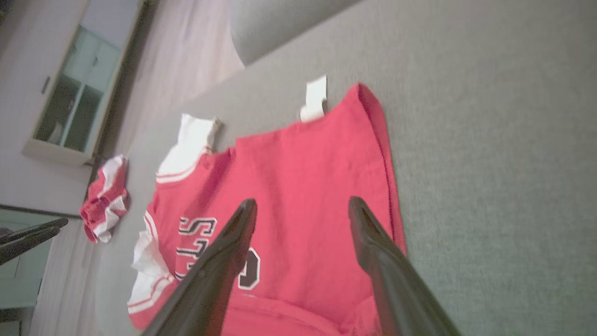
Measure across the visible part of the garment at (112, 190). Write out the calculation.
Real size ≈ 19.0 cm
Edge pixels: (87, 235), (126, 166)
Apparent size = √((126 − 87)² + (235 − 166)²) = 79 px
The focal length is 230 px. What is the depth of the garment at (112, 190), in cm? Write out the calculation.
Depth = focal length × real size / apparent size = 230 × 19.0 / 79 = 55.3 cm
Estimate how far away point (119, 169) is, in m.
0.53
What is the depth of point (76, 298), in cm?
152.5
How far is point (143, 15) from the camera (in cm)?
250.2
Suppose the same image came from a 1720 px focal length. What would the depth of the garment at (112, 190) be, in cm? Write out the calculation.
Depth = focal length × real size / apparent size = 1720 × 19.0 / 79 = 413.7 cm
